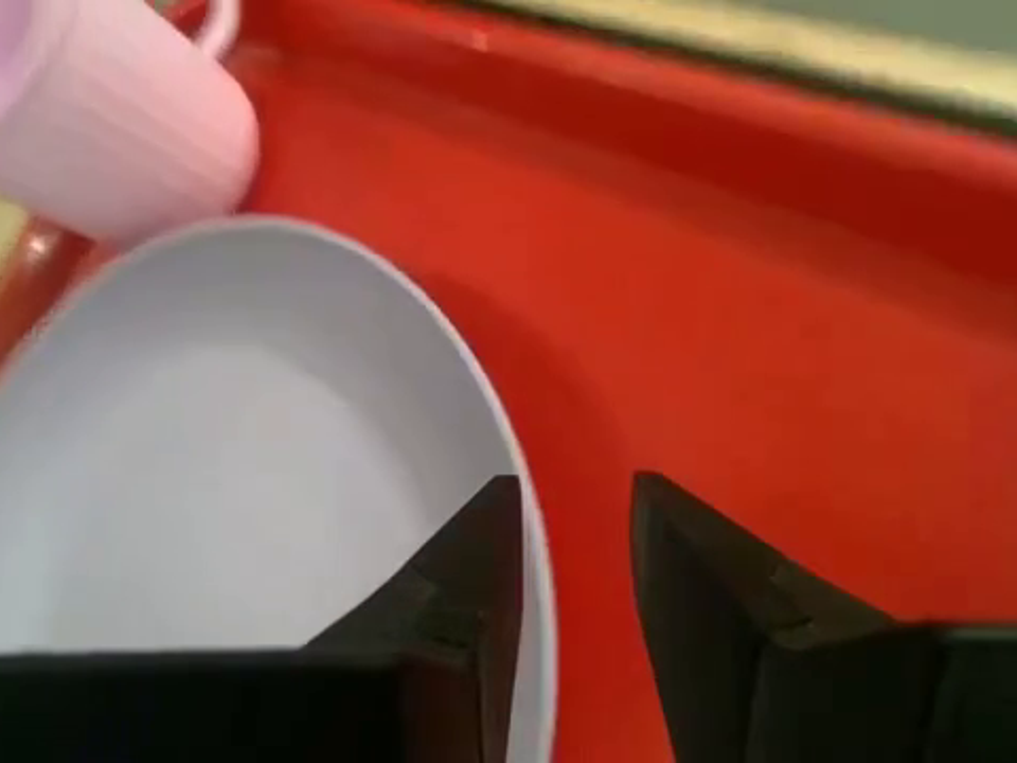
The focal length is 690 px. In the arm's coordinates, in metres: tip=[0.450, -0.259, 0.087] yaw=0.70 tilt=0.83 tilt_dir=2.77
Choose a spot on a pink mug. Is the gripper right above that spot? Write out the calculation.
Pink mug: pixel (58, 102)
Where the gripper would land: (684, 548)
Gap right in the picture ~ -0.154 m
Gap up in the picture ~ 0.128 m
Picture right, in the arm's axes = (cos(yaw), sin(yaw)) = (cos(0.70), sin(0.70)) = (0.765, 0.644)
Picture up, in the arm's axes = (-sin(yaw), cos(yaw)) = (-0.644, 0.765)
Move = gap right * picture right + gap up * picture up = -0.154 * (0.765, 0.644) + 0.128 * (-0.644, 0.765) = (-0.200, -0.001) m
Goal = tip + move = (0.450, -0.259) + (-0.200, -0.001) = (0.250, -0.260) m
Length of the move = sqrt((-0.200)**2 + (-0.001)**2) = 0.200 m
Lined up (within 0.02 m)? 0.200 >= 0.02, so no
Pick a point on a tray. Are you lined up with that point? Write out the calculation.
Tray: pixel (806, 304)
Where the gripper would land: (684, 548)
Gap right in the picture ~ 0.037 m
Gap up in the picture ~ 0.061 m
Picture right, in the arm's axes = (cos(yaw), sin(yaw)) = (cos(0.70), sin(0.70)) = (0.765, 0.644)
Picture up, in the arm's axes = (-sin(yaw), cos(yaw)) = (-0.644, 0.765)
Move = gap right * picture right + gap up * picture up = 0.037 * (0.765, 0.644) + 0.061 * (-0.644, 0.765) = (-0.011, 0.070) m
Goal = tip + move = (0.450, -0.259) + (-0.011, 0.070) = (0.439, -0.189) m
Length of the move = sqrt((-0.011)**2 + 0.070**2) = 0.071 m
Lined up (within 0.02 m)? 0.071 >= 0.02, so no
